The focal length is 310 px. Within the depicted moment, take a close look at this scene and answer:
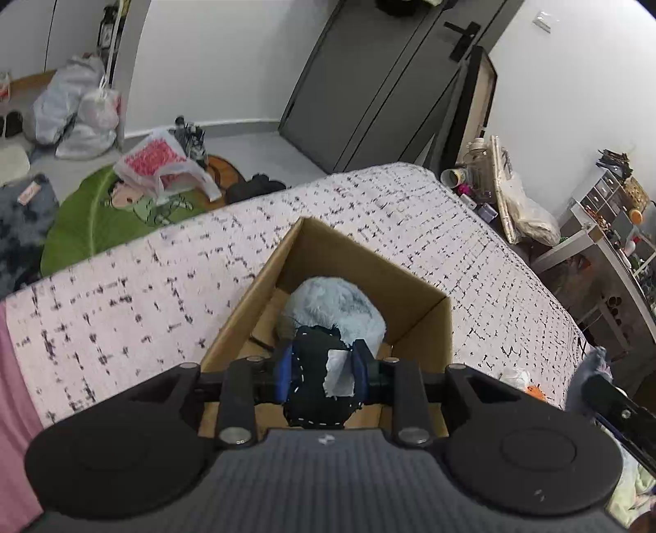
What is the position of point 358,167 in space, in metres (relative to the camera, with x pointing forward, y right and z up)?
(1.403, 0.155, 0.512)

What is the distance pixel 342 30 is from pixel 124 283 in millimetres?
1524

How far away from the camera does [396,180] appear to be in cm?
61.3

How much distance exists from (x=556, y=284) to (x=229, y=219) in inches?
43.08

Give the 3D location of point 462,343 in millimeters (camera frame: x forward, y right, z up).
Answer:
(365, 178, -91)

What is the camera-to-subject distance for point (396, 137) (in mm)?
1237

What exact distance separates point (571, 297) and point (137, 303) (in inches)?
48.06

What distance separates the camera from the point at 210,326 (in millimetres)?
246

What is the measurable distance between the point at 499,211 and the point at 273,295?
790mm

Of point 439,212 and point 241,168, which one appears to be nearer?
point 439,212

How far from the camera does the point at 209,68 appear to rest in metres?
0.97

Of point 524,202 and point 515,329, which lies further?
point 524,202

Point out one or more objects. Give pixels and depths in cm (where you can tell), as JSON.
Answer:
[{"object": "desk", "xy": [594, 245]}, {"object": "fluffy pale blue plush", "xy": [334, 306], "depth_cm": 23.0}, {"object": "black soft toy", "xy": [311, 381], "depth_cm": 12.8}, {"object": "open cardboard box", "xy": [422, 320], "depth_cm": 28.2}, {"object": "green mat", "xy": [94, 217], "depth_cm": 73.5}]

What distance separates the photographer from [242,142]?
4.483ft

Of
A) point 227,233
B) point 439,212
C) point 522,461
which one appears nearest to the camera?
point 522,461

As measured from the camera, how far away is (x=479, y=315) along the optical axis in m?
0.42

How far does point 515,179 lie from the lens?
2.737 feet

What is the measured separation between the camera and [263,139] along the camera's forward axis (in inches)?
57.78
